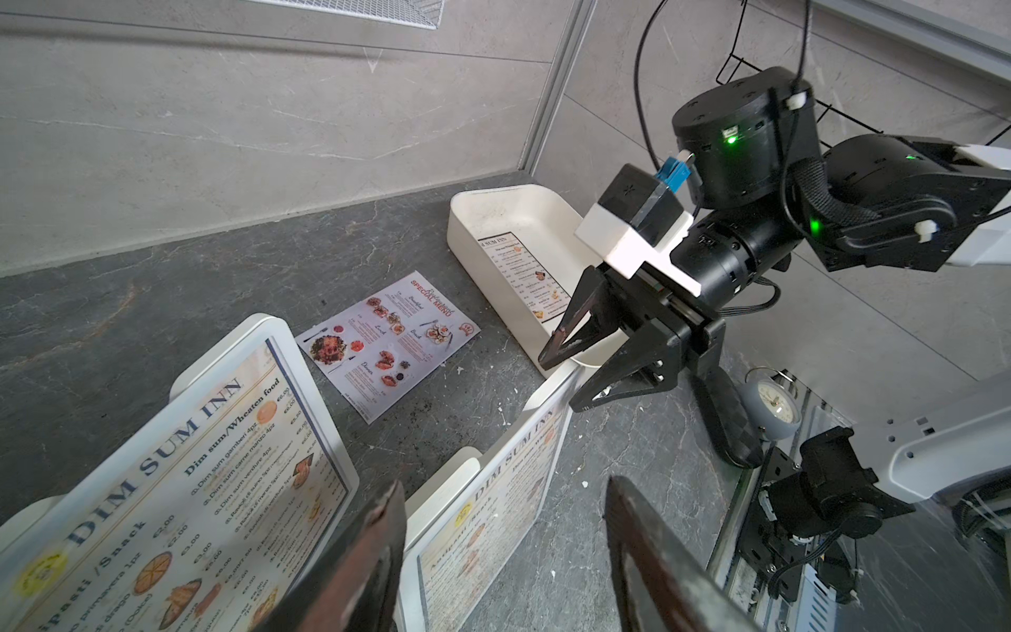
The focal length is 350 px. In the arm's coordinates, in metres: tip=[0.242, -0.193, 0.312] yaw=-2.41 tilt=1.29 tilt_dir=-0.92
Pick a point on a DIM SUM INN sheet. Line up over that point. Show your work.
DIM SUM INN sheet: pixel (191, 530)
Where the gripper would land: (428, 606)
Offset right in the picture: about -0.129 m
Offset up in the picture: about 0.023 m
Picture right, in the arm's axes = (cos(yaw), sin(yaw)) = (cos(-2.41), sin(-2.41)) = (-0.744, -0.668)
Picture up, in the arm's axes = (-sin(yaw), cos(yaw)) = (0.668, -0.744)
Move = offset right * picture right + offset up * picture up = -0.129 * (-0.744, -0.668) + 0.023 * (0.668, -0.744) = (0.111, 0.069) m
Target = tip + move = (0.242, -0.193) + (0.111, 0.069) = (0.353, -0.124) m
Length of the move = sqrt(0.111^2 + 0.069^2) = 0.131 m
Lined up to begin with (within 0.02 m)? 0.131 >= 0.02, so no
